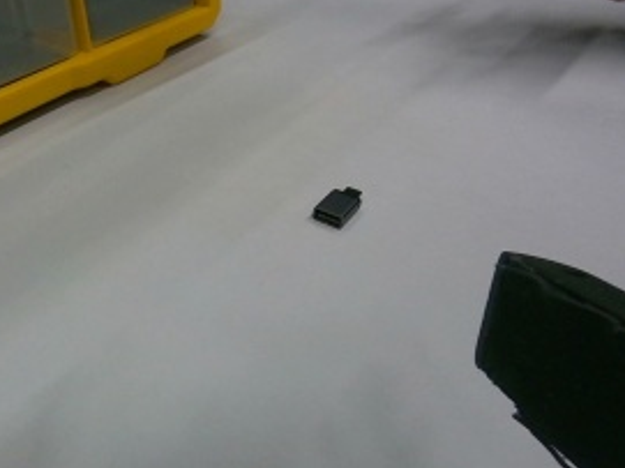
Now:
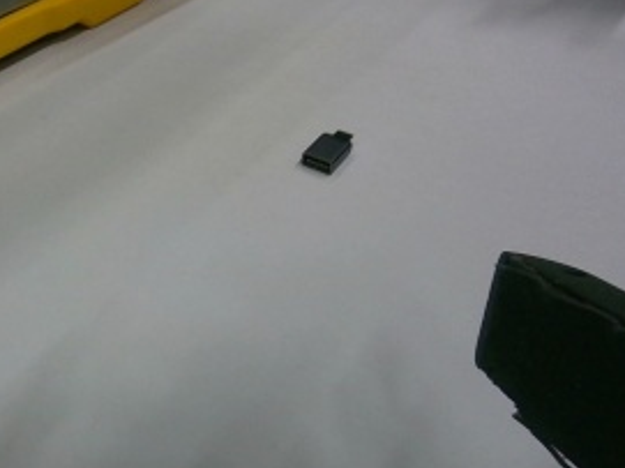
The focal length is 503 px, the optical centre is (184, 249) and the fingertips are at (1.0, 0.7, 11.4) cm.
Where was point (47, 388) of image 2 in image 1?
[50, 421]
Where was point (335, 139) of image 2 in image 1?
[345, 195]
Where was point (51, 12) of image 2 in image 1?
[78, 70]
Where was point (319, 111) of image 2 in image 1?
[329, 169]
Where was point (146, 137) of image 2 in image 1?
[163, 189]
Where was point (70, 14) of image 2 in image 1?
[95, 73]
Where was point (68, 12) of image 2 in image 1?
[93, 71]
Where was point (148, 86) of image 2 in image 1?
[167, 141]
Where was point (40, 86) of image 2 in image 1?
[64, 138]
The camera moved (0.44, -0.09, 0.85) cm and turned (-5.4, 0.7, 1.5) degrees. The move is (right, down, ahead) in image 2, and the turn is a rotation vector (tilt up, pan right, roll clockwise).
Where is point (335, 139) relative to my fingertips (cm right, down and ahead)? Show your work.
Same point in image 1: (345, 195)
Lens distortion: small
With the camera's turn undone = (345, 195) rotated by (5.4, -0.7, -1.5) degrees = (339, 143)
Parallax in x = 339 - 335 = 4 px, too small to triangulate
Estimated depth ≈ 21.9 cm
Right of the camera = (x - centre x) · depth / focal length = (335 - 184) · 21.9 / 503 = 6.6 cm
Down from the camera = (y - centre y) · depth / focal length = (139 - 249) · 21.9 / 503 = -4.8 cm
Offset = (right, down, depth) - fingertips = (6.6, -4.8, 21.9) - (1.0, 0.7, 11.4) = (5.6, -5.5, 10.5) cm
Is that point where the fingertips would close? no
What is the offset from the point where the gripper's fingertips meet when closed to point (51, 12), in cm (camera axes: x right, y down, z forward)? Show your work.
Same point in image 1: (78, 70)
Lens distortion: small
With the camera's turn undone = (78, 70) rotated by (5.4, -0.7, -1.5) degrees = (62, 17)
Parallax in x = 62 - 51 = 11 px
Pixels from centre = 62 - 184 = -122 px
Depth = (focal length · move right - pixels from centre · move ahead) / parallax = (503 · 0.44 - (-122) · 0.85) / 11 = (221.32 - (-103.7)) / 11 = 325.02 / 11 = 29.5 cm
Right of the camera = (x - centre x) · depth / focal length = (51 - 184) · 29.5 / 503 = -7.8 cm
Down from the camera = (y - centre y) · depth / focal length = (12 - 249) · 29.5 / 503 = -13.9 cm
Offset = (right, down, depth) - fingertips = (-7.8, -13.9, 29.5) - (1.0, 0.7, 11.4) = (-8.8, -14.6, 18.1) cm
Is that point where the fingertips would close? no
